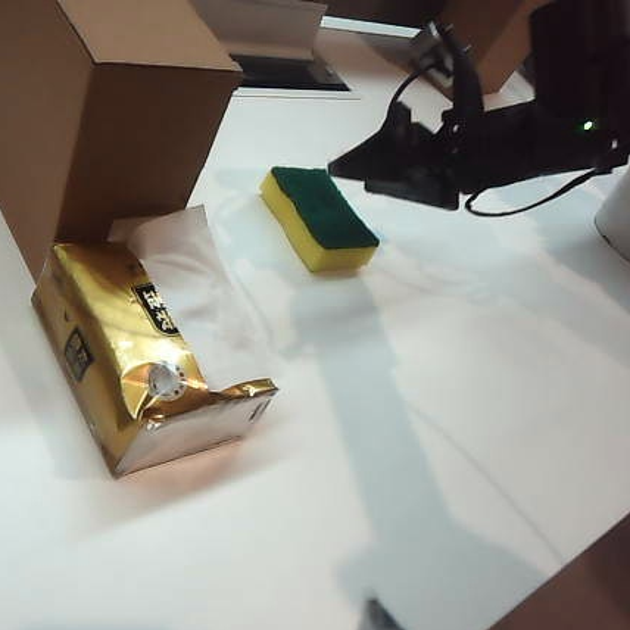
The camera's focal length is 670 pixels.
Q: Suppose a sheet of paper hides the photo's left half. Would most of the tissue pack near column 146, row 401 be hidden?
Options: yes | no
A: yes
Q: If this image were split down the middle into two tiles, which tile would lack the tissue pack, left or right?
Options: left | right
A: right
